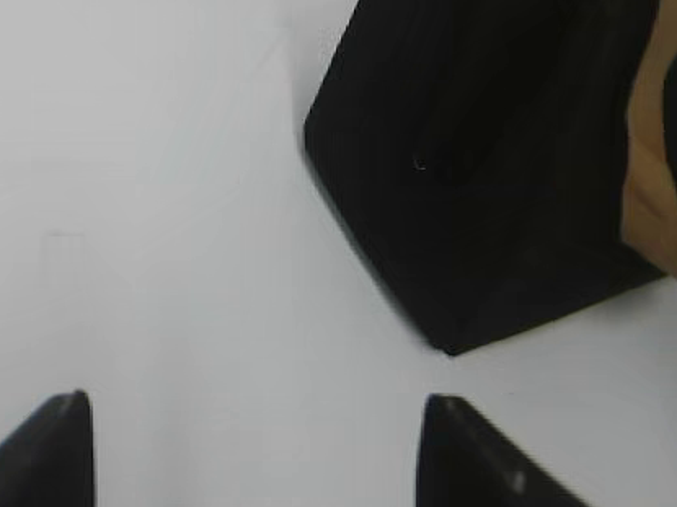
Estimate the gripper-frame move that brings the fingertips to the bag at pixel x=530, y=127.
11.2 centimeters right, 0.1 centimeters up, 21.6 centimeters forward
